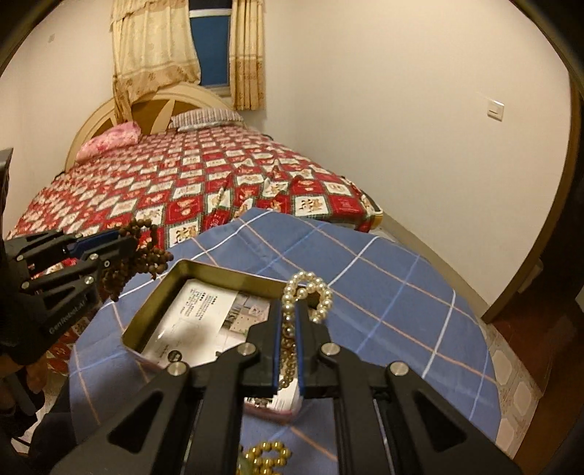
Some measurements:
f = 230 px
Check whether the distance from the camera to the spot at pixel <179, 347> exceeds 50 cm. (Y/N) N.
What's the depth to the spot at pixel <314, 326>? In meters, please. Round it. 0.10 m.
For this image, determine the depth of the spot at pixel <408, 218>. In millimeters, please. 1348 mm.
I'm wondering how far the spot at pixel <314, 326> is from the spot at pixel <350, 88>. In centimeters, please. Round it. 192 cm.
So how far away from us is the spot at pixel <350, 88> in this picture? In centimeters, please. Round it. 140 cm.
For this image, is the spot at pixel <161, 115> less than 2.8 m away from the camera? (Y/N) Y.
